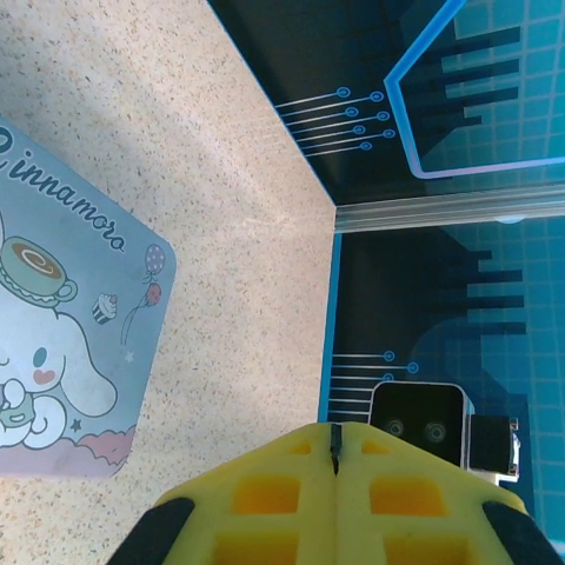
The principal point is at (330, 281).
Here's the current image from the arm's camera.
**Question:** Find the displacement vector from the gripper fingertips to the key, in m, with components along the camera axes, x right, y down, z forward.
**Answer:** (-0.001, -0.006, -0.013)

